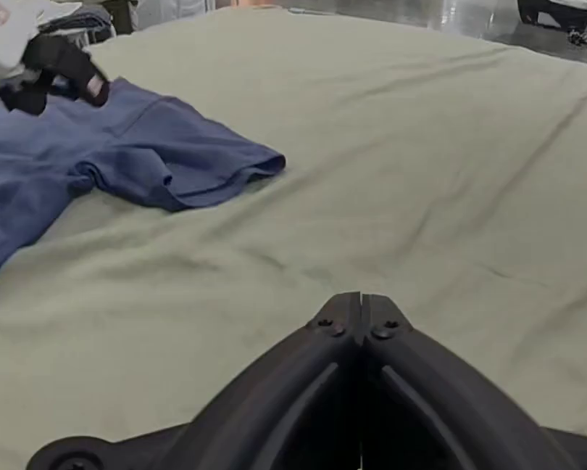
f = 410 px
What is the depth value of point x=106, y=310? Reply in plain English. -> The camera depth at point x=106, y=310 is 28.1 centimetres.
Camera-to-point x=456, y=1 range? Reply in plain English. -> In camera coordinates, point x=456, y=1 has a depth of 393.7 centimetres.
how far away is point x=201, y=38 from point x=585, y=143
Reply in plain English. -> The straight-line distance between point x=585, y=143 and point x=201, y=38 is 79.0 centimetres.
Depth of point x=585, y=143 from the viewer? Reply in plain English. -> Point x=585, y=143 lies at roughly 44.1 centimetres from the camera.
